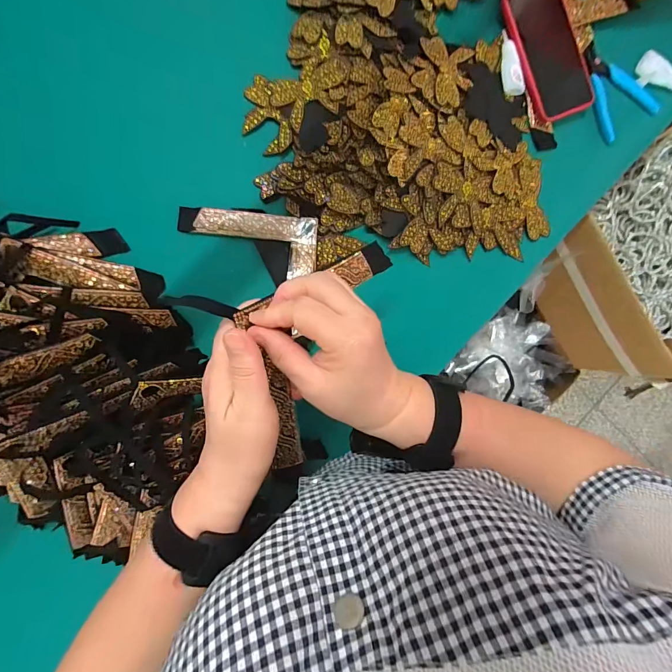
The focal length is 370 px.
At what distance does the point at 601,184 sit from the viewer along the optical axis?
0.504 m

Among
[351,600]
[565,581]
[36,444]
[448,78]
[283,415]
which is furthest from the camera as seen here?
[448,78]

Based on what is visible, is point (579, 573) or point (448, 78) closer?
point (579, 573)

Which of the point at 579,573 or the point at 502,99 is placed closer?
the point at 579,573

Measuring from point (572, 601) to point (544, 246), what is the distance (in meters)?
0.448

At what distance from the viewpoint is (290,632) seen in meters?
0.168

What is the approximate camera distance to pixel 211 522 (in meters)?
0.233

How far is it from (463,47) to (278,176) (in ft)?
0.923

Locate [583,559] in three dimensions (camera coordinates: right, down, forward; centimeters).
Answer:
(11.4, 10.3, 17.0)

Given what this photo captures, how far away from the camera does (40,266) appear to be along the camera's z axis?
15.59 inches

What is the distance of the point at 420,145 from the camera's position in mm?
435

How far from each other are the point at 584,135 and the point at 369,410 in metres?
0.509

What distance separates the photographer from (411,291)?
19.44 inches

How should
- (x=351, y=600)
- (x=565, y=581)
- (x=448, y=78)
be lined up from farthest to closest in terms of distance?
(x=448, y=78), (x=351, y=600), (x=565, y=581)

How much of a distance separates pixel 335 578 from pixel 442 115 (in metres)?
0.486

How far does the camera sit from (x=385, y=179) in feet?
1.442

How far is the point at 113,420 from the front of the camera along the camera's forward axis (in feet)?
1.173

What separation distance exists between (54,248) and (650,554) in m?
0.572

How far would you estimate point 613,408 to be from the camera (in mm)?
1216

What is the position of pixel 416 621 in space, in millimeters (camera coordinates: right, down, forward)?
(35, 123, 160)

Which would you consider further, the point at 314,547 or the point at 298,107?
the point at 298,107

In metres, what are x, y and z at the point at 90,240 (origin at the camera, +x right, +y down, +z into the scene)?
(-0.285, -0.111, 0.434)
